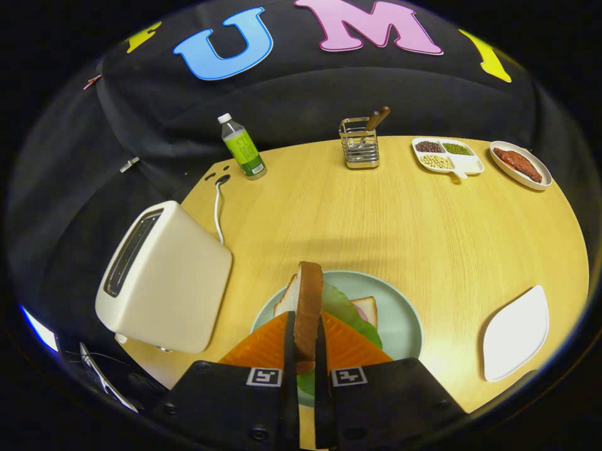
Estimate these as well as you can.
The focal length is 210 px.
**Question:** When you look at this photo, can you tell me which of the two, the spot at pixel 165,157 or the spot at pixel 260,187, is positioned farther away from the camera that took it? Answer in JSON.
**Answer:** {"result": "spot at pixel 165,157"}

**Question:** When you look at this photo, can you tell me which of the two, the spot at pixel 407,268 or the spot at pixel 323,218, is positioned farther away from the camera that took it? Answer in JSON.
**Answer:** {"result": "spot at pixel 323,218"}

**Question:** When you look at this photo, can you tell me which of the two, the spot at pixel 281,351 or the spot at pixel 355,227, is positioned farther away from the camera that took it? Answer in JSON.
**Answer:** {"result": "spot at pixel 355,227"}

